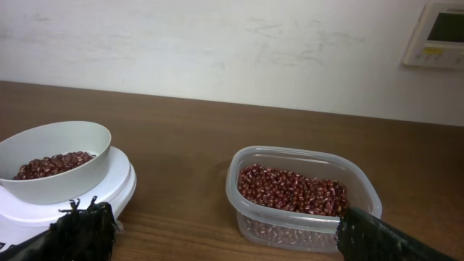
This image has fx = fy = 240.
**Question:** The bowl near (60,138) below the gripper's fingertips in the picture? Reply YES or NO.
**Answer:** NO

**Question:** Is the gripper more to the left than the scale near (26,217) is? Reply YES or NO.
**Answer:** NO

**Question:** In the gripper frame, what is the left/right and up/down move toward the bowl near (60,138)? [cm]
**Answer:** left by 23.0 cm / down by 6.9 cm

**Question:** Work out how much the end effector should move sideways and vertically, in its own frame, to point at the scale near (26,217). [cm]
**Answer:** left by 21.2 cm / down by 11.3 cm

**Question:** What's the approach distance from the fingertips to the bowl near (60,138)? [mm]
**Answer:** about 208 mm

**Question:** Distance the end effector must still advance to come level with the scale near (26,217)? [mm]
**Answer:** about 109 mm

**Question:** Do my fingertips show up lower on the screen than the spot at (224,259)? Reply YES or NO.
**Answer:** NO

